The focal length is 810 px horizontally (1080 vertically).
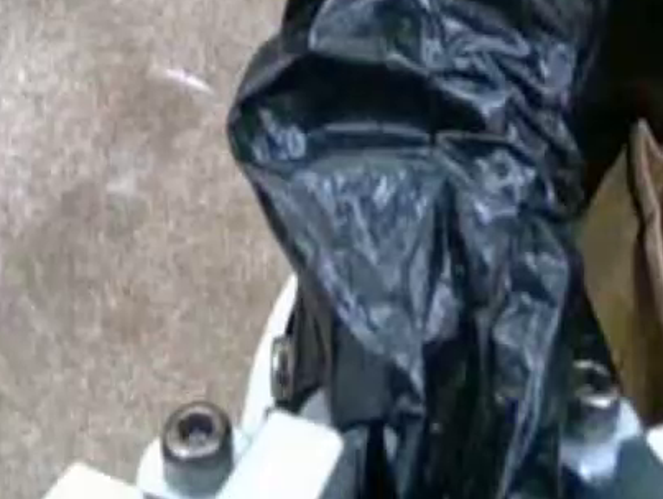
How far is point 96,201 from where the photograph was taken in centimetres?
50.7

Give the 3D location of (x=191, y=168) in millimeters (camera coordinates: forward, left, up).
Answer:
(531, 92, 41)

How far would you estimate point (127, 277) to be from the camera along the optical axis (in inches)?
19.16

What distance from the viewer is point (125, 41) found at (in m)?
0.57

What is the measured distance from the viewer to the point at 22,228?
488 millimetres

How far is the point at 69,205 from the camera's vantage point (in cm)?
50.1

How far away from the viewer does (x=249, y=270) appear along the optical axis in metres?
0.50

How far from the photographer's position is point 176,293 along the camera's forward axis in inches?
19.18

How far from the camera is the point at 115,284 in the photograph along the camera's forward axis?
1.584 ft

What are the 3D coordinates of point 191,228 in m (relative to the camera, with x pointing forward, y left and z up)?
(0.511, 0.088, 0.011)

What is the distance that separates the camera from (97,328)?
467 millimetres
